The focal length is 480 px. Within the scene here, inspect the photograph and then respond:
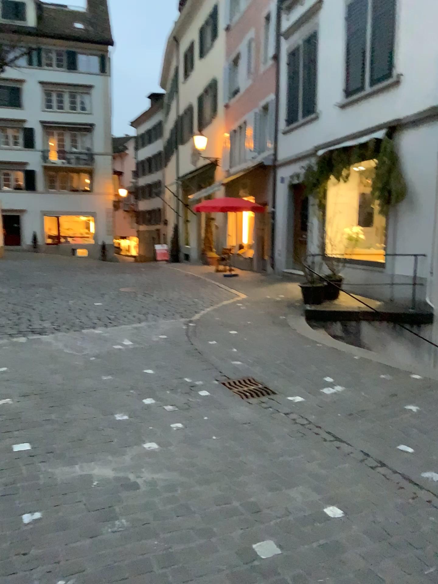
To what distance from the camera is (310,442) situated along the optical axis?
3.23 m

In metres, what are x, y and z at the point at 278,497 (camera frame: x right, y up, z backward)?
(0.32, -1.11, -2.53)

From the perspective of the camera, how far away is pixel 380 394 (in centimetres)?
406

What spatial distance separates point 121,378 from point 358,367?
2303 millimetres

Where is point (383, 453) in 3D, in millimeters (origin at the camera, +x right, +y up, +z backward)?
(1047, -1067, -3059)

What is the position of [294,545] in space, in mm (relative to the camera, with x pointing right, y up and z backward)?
(338, -1151, -2141)

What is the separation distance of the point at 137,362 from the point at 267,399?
1.55m

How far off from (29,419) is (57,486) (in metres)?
1.02

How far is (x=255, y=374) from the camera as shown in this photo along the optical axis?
15.4 feet

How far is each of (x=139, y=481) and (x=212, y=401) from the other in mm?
1405

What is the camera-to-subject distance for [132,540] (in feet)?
7.02

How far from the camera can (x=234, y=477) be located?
274 centimetres

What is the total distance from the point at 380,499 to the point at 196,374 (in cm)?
242

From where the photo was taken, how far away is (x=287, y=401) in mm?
3996

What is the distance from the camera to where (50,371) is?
4531mm

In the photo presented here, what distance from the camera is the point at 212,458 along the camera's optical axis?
116 inches

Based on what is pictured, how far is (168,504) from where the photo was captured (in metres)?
2.43
